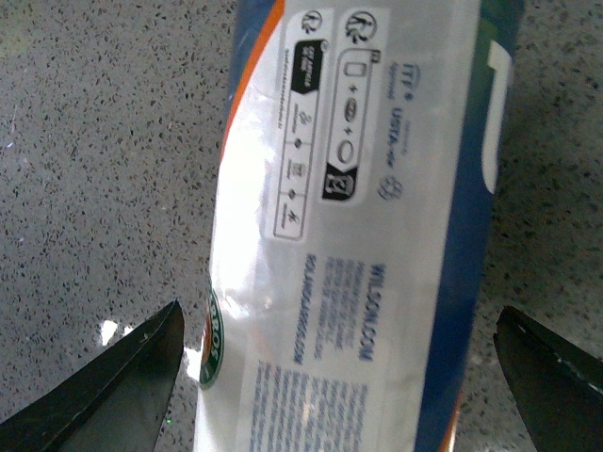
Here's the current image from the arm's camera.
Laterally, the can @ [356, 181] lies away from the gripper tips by 3mm to the right.
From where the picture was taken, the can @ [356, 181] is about 72mm away.
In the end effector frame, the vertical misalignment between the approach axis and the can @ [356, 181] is 42mm up.
